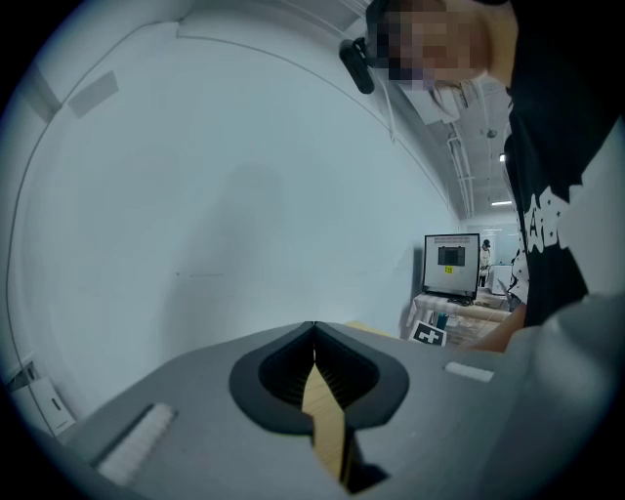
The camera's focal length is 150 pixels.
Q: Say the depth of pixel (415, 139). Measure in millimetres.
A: 1500 millimetres
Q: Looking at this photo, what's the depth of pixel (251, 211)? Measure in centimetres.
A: 44 centimetres
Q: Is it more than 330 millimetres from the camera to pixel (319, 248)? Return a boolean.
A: true
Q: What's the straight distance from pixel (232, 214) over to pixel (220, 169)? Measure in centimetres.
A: 15 centimetres
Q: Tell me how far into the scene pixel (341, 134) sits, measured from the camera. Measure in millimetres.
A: 671 millimetres
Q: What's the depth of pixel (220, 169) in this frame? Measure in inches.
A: 15 inches
